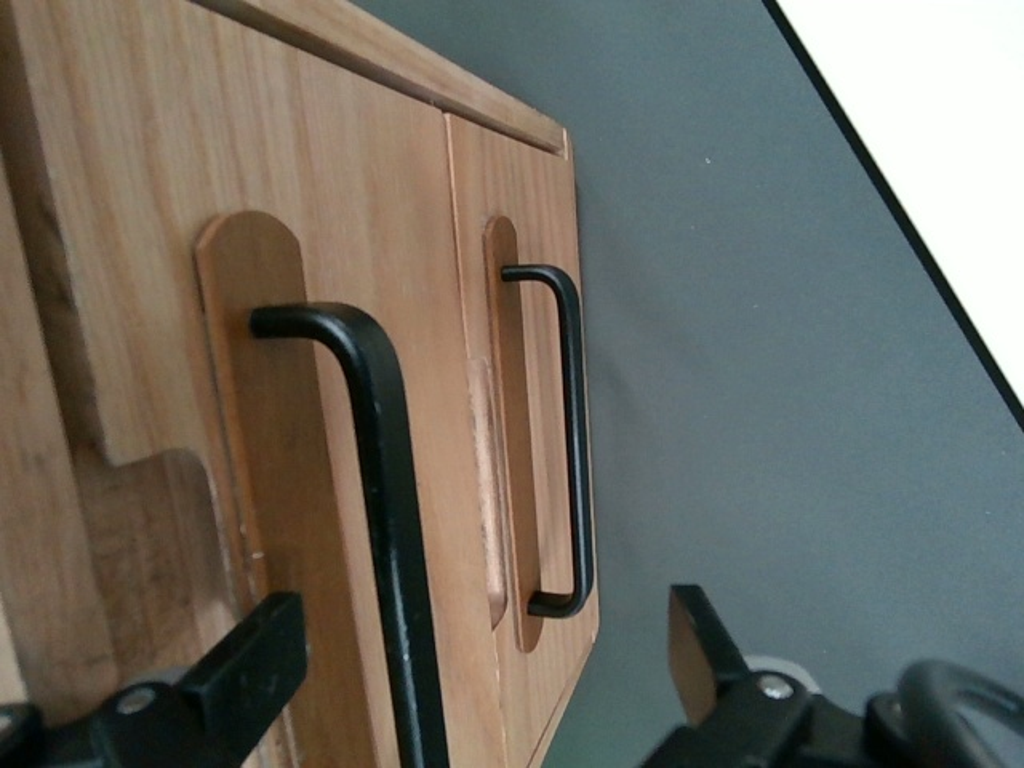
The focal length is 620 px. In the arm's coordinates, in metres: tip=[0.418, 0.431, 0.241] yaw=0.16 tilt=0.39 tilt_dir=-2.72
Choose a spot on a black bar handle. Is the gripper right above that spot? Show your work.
Black bar handle: at (546, 604)
Going straight down, the gripper lands at: (659, 379)
Error right in the image ≈ -0.029 m
Error up in the image ≈ -0.086 m
Image right, in the arm's axes = (cos(yaw), sin(yaw)) = (cos(0.16), sin(0.16)) = (0.987, 0.159)
Image up, in the arm's axes = (-sin(yaw), cos(yaw)) = (-0.159, 0.987)
Move = error right × image right + error up × image up = -0.029 × (0.987, 0.159) + (-0.086) × (-0.159, 0.987) = (-0.015, -0.089) m
Target = tip + move = (0.418, 0.431) + (-0.015, -0.089) = (0.403, 0.342) m
Length of the move = √((-0.015)² + (-0.089)²) = 0.090 m
Lined up (within 0.02 m)? 0.090 ≥ 0.02, so no
